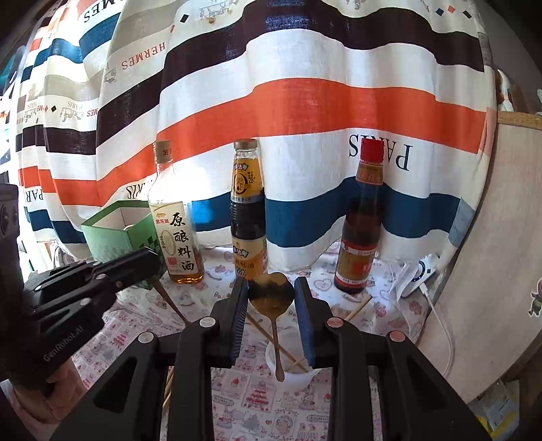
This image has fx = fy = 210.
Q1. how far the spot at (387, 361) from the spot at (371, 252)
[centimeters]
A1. 26.6

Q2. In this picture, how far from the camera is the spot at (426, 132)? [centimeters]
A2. 18.0

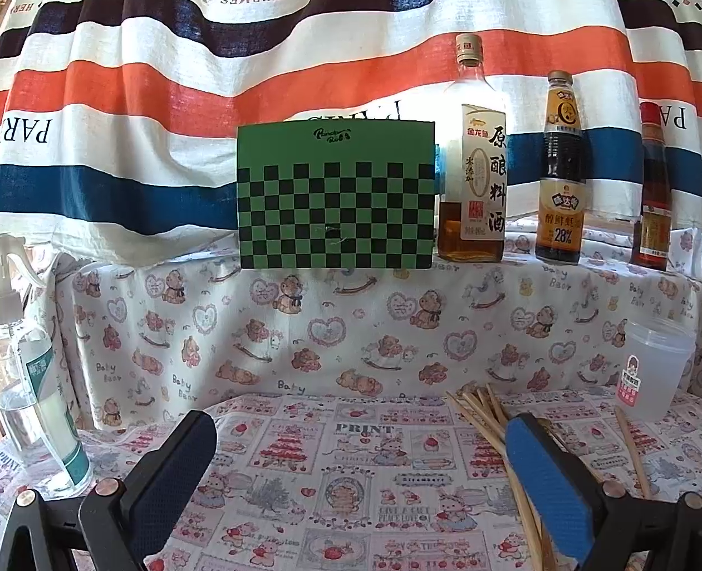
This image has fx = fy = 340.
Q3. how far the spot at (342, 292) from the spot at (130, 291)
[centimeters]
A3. 24.3

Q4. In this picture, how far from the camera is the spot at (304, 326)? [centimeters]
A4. 32.2

